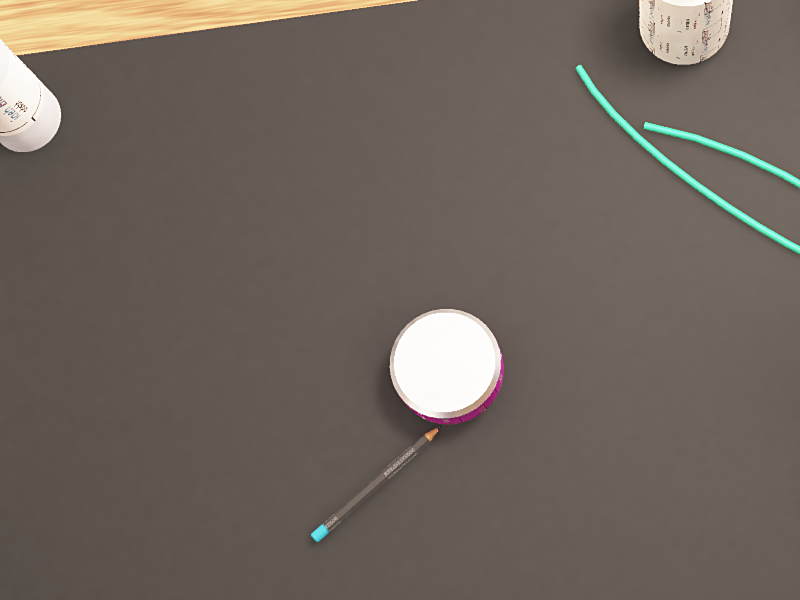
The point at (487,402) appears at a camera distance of 1.22 metres.
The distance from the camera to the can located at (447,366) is 1.21 metres.
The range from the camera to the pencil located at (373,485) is 1.23 metres.
